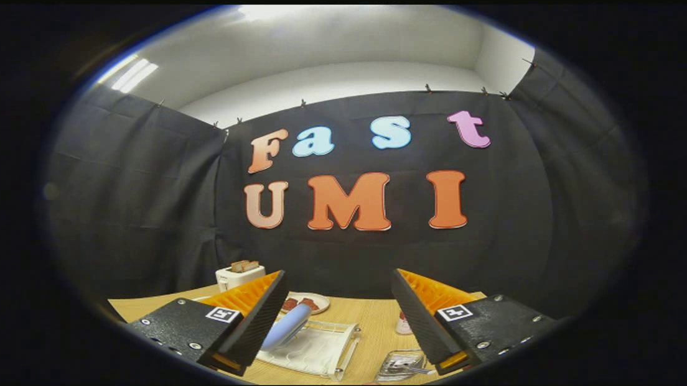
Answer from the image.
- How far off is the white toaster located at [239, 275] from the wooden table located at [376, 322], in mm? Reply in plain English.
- The wooden table located at [376, 322] and the white toaster located at [239, 275] are 477 mm apart.
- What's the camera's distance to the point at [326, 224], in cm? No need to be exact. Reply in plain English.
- Seen from the camera, the point at [326, 224] lies at a depth of 81 cm.
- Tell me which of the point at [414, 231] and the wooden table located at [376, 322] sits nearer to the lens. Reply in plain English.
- From the camera's viewpoint, the closer of the point at [414, 231] and the wooden table located at [376, 322] is the wooden table located at [376, 322].
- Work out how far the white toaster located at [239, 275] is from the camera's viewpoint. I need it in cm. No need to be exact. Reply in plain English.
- The depth of the white toaster located at [239, 275] is 56 cm.
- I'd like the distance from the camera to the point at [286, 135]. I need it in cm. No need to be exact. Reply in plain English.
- The distance between the lens and the point at [286, 135] is 98 cm.
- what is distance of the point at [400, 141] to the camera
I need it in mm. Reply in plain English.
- Relative to the camera, the point at [400, 141] sits at a depth of 795 mm.
